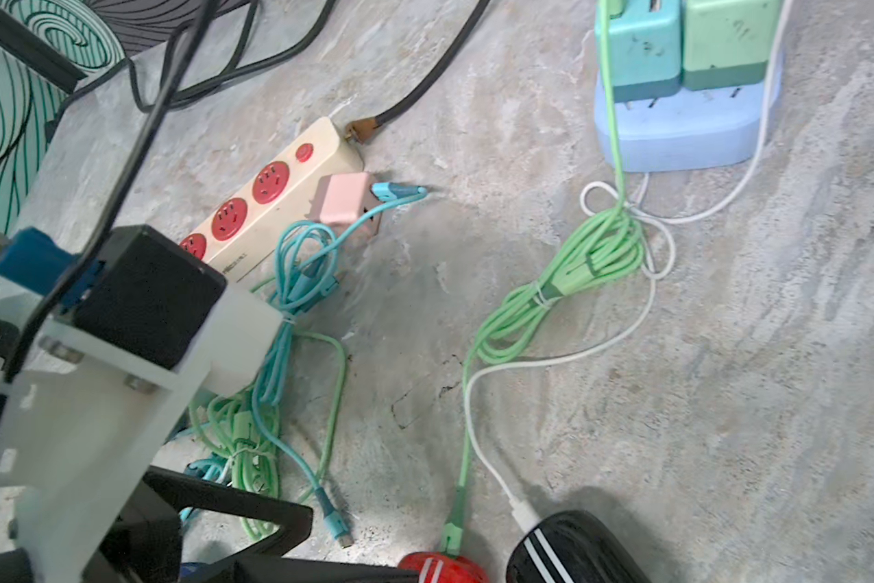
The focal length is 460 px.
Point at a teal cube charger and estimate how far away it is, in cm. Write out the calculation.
Position in the image: (637, 33)
Opposite edges: (609, 39), (681, 41)
Size in the image = √((681 - 609)² + (41 - 39)²) = 72 px
True size ≈ 3.5 cm
Distance = focal length × true size / size in the image = 460 × 3.5 / 72 = 22.4 cm
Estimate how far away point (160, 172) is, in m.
0.501
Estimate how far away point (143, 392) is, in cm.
13.0
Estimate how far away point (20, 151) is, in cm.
64.7
